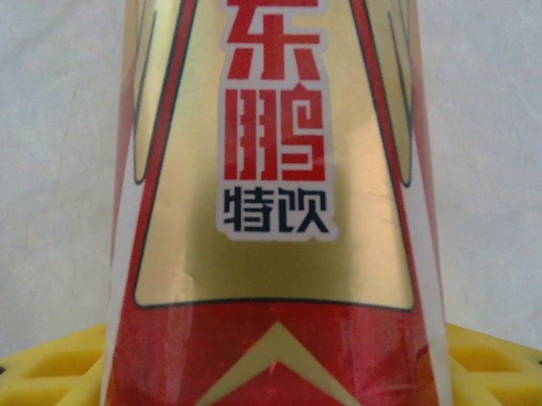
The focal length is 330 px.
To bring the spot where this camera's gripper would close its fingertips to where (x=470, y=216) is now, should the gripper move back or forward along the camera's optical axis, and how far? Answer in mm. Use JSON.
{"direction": "forward", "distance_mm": 29}

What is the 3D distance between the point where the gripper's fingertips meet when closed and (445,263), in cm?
7.0

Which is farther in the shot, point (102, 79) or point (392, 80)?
point (102, 79)

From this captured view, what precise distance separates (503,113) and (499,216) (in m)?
0.041

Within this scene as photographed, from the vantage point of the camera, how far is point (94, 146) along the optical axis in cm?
11.1

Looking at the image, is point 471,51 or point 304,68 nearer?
point 304,68

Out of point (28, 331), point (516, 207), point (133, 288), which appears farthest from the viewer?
point (516, 207)

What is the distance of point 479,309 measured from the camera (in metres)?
0.118

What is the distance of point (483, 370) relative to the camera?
6.3 centimetres

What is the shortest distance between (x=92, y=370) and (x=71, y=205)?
0.064 metres

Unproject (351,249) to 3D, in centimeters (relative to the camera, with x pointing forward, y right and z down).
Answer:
(5.5, 1.4, 0.7)

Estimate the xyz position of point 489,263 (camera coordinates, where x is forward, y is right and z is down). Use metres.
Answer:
(0.120, 0.082, 0.022)

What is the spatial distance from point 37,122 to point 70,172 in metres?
0.021

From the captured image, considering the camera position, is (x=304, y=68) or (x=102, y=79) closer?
(x=304, y=68)

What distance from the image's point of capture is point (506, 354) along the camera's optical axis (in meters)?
0.065

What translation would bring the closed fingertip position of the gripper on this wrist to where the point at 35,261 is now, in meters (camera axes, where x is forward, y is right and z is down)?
(0.012, -0.074, -0.017)

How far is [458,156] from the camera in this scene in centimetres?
12.4

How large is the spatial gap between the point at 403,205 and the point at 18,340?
0.386ft

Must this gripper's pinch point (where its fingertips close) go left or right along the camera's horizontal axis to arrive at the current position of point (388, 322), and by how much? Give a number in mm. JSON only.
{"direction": "right", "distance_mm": 19}

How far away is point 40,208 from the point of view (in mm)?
107

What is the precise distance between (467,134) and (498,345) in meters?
0.085

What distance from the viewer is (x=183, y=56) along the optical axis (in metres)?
0.061

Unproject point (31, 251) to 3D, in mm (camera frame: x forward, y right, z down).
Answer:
(105, -75, 15)

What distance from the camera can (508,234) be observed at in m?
0.122

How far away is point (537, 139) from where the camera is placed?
0.128 metres

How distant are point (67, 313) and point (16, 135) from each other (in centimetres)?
6.1

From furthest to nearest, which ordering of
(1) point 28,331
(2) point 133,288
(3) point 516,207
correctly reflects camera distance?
1. (3) point 516,207
2. (1) point 28,331
3. (2) point 133,288
